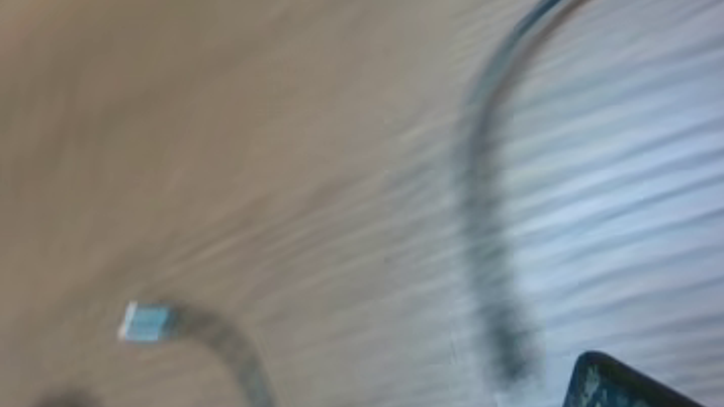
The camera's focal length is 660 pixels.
the spot at pixel (27, 361) z distance from camera: 16.7 inches
farther of the spot at pixel (201, 250) and the spot at pixel (642, 37): the spot at pixel (201, 250)
the spot at pixel (201, 250) distance from the spot at pixel (666, 351): 8.5 inches
